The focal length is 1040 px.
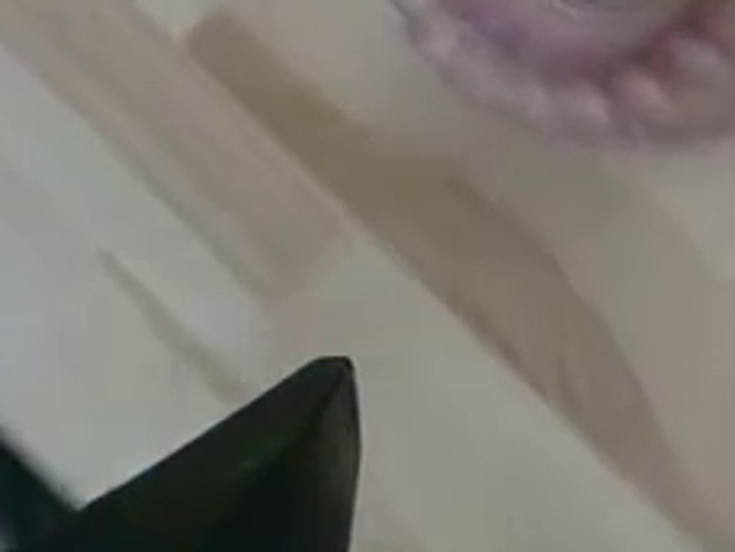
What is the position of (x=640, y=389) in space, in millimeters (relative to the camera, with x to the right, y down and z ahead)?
(53, 22, 199)

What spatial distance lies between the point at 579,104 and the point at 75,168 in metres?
0.11

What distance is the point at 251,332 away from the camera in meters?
0.22

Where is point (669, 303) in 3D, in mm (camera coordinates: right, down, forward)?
(57, 5, 192)

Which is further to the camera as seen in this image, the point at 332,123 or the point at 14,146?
the point at 14,146

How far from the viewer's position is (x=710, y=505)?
0.660 ft

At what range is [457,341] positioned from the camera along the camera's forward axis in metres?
0.21

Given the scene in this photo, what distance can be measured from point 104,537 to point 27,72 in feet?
0.56

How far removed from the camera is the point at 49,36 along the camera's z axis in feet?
0.72

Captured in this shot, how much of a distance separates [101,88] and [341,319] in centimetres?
6.7

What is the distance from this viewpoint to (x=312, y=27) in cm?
20.0

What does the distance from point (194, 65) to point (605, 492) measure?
0.12 metres

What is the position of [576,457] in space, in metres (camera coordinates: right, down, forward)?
(0.042, 0.036, 0.208)

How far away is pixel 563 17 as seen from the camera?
182 mm

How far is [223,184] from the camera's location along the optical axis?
0.709ft

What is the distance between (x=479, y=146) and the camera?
19.5cm

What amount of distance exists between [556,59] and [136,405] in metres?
0.12

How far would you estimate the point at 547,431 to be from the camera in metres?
0.21

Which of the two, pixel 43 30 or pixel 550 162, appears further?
pixel 43 30

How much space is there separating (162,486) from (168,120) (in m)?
0.14

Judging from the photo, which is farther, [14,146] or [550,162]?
[14,146]
